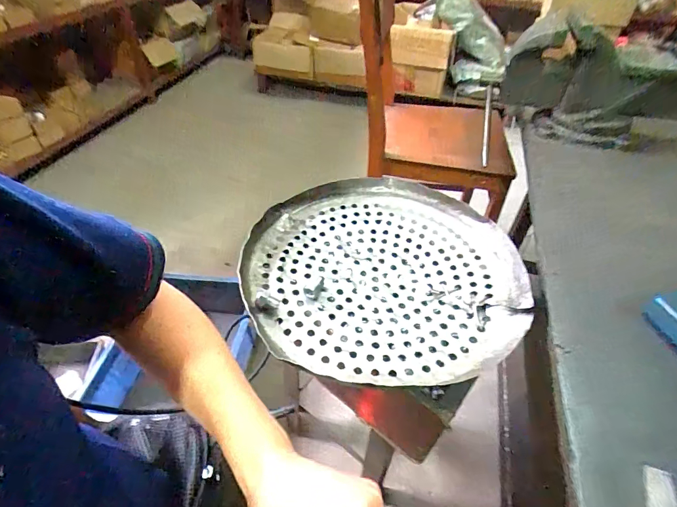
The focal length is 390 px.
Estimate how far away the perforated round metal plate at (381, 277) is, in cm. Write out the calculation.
Endpoints: (238, 281), (529, 281)
Real span ≈ 42.6 cm
Apparent span = 529 - 238 = 291 px
Distance from the camera = focal length · real span / apparent span = 390 · 42.6 / 291 = 57.1 cm
